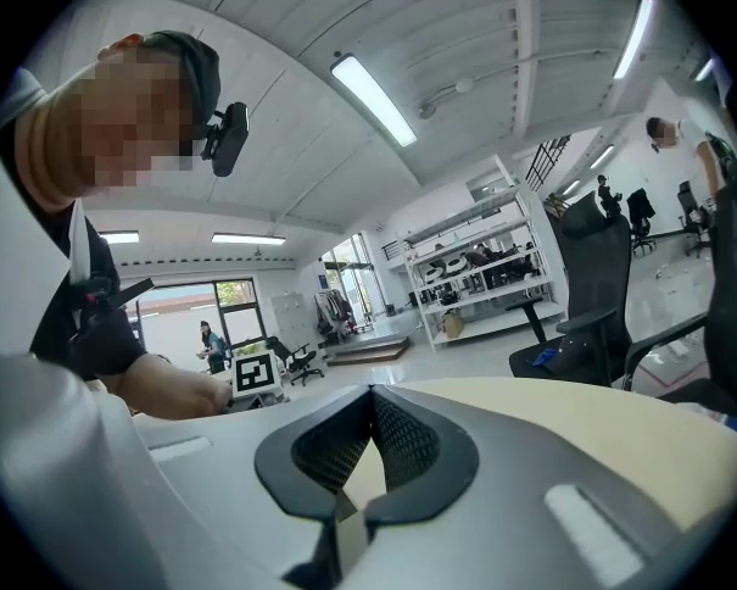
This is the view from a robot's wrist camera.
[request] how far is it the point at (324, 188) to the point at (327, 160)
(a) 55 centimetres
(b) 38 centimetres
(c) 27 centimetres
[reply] a
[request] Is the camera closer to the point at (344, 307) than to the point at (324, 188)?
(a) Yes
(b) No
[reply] b
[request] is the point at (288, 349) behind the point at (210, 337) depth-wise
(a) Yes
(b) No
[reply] a
